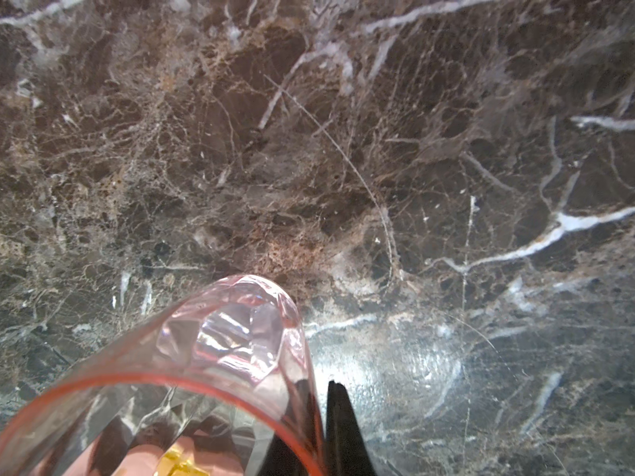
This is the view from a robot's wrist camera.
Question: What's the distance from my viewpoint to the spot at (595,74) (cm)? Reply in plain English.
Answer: 13cm.

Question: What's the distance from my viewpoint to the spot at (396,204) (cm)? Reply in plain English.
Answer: 15cm.

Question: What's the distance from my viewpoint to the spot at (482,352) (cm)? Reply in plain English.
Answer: 16cm.

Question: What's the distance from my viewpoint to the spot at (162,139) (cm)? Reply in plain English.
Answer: 16cm.

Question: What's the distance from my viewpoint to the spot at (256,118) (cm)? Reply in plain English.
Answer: 15cm.

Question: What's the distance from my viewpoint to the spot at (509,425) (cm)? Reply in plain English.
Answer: 16cm.

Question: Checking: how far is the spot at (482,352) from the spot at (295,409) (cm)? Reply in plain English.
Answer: Around 13cm, point to point.

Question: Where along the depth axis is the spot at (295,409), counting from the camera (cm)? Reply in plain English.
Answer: 8cm from the camera.

